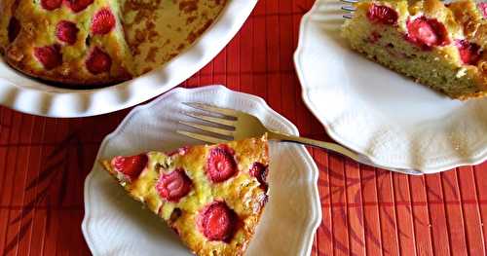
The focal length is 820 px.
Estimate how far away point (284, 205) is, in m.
0.555
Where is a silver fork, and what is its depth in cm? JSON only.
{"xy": [254, 128], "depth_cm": 56.7}
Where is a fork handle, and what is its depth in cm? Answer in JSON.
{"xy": [334, 148], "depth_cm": 55.5}
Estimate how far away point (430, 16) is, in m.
0.564
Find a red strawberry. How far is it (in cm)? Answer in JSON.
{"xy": [427, 32], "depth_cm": 56.6}
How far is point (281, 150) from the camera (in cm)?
56.7
